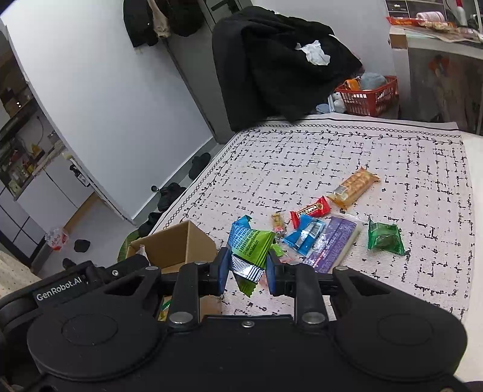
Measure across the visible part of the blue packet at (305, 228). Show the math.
Real span: about 6.0 cm
Edges: (293, 248), (313, 217)
Apparent span = sqrt((313 - 293)^2 + (248 - 217)^2) = 37 px
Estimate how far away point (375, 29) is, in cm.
57.5
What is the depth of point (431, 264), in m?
0.223
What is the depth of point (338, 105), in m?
0.580
